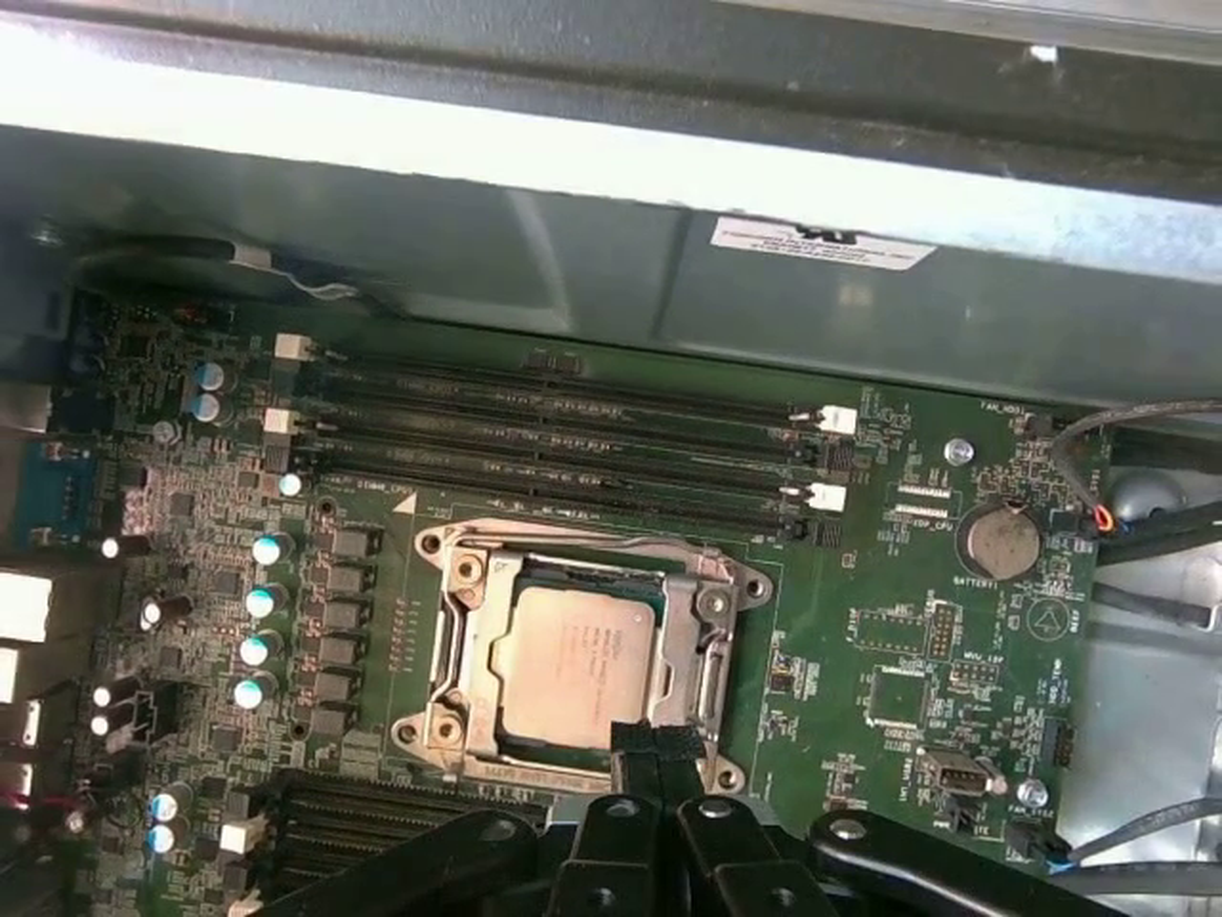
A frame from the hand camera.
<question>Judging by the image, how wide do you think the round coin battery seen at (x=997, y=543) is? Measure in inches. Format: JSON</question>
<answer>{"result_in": 0.9}</answer>
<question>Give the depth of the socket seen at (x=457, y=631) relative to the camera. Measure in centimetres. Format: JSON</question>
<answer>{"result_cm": 21.8}</answer>
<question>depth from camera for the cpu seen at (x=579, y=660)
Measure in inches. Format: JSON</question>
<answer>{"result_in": 8.5}</answer>
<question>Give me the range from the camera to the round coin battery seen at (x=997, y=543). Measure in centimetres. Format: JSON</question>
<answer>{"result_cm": 21.4}</answer>
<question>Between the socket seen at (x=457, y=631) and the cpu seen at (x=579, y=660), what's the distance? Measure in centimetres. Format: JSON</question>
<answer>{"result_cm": 3.6}</answer>
